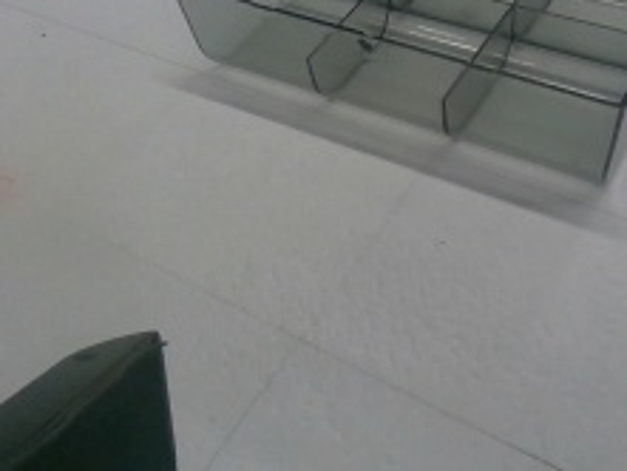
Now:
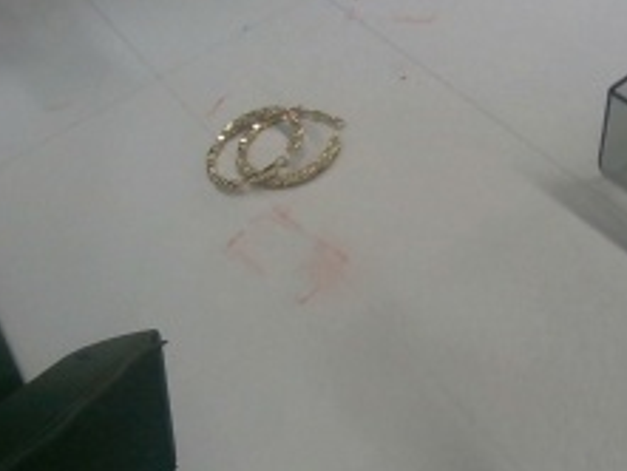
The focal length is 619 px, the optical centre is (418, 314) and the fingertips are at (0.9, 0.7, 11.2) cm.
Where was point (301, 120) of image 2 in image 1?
out of view
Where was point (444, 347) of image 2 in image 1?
[105, 215]
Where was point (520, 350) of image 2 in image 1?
[167, 198]
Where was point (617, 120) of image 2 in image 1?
[193, 7]
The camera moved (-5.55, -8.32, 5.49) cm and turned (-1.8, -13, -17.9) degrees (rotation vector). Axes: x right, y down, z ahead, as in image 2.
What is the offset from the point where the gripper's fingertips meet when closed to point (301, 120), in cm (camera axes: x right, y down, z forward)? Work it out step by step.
Same point in image 1: out of view, so can't triangulate
Estimated depth ≈ 26.4 cm
Right of the camera = (x − centre x) × depth / focal length = (301 − 418) × 26.4 / 619 = -5.0 cm
Down from the camera = (y − centre y) × depth / focal length = (120 − 314) × 26.4 / 619 = -8.3 cm
Offset = (right, down, depth) − fingertips = (-5.0, -8.3, 26.4) − (0.9, 0.7, 11.2) = (-5.9, -9.0, 15.2) cm
If I closed now, would that point be between the fingertips? no
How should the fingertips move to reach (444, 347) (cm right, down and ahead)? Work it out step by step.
Same point in image 1: (105, 215)
Lens distortion: small
Without the rotation = (105, 215) rotated by (1.8, 13, 17.9) degrees = (306, 139)
Parallax in y = 139 − 347 = -208 px
Pixels from centre = 139 − 314 = -175 px
Depth = (focal length × move down − pixels from centre × move ahead) / parallax = (619 × (-8.32) − (-175) × 5.49) / (-208) = (-5150.08 − (-960.75)) / (-208) = -4189.33 / (-208) = 20.1 cm
Right of the camera = (x − centre x) × depth / focal length = (444 − 418) × 20.1 / 619 = 0.8 cm
Down from the camera = (y − centre y) × depth / focal length = (347 − 314) × 20.1 / 619 = 1.1 cm
Offset = (right, down, depth) − fingertips = (0.8, 1.1, 20.1) − (0.9, 0.7, 11.2) = (-0.1, 0.4, 8.9) cm
If I closed now, would that point be between the fingertips? no
